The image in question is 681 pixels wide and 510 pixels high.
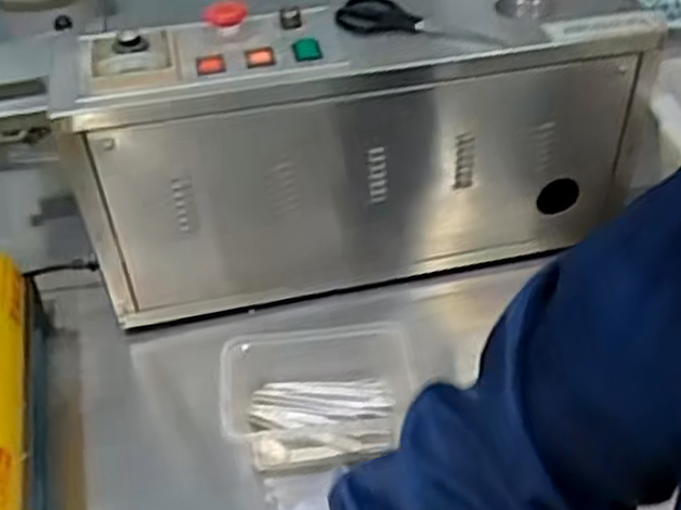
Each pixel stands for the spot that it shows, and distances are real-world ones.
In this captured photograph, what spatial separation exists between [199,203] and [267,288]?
12.8 centimetres

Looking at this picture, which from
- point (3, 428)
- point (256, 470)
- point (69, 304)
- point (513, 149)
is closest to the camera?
point (3, 428)

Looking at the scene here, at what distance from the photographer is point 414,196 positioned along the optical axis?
0.833m

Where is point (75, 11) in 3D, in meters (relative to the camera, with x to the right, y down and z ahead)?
(-0.650, -0.597, 2.159)

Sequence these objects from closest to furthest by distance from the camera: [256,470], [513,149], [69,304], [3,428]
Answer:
[3,428]
[256,470]
[513,149]
[69,304]

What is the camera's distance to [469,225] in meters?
0.866

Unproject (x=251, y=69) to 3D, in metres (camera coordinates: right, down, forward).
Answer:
(-0.073, -0.153, 0.718)

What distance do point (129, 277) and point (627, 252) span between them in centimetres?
57.2

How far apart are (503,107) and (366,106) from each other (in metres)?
0.130

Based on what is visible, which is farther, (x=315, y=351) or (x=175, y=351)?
(x=175, y=351)

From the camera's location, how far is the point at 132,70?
0.715 meters

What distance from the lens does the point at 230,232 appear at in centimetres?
80.4

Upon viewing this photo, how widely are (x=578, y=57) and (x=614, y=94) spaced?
61mm

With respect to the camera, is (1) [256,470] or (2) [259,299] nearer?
(1) [256,470]

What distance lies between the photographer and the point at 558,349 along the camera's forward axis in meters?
0.353

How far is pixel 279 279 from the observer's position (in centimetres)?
85.7

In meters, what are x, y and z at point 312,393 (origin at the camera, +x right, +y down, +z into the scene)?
(-0.026, 0.128, 0.788)

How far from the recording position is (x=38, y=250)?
992 mm

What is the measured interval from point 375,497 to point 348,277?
47.9 centimetres

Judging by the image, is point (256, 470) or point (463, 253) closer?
point (256, 470)

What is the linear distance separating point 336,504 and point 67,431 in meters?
0.447

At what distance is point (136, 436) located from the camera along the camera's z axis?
2.595 ft

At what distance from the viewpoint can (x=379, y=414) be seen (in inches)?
29.65
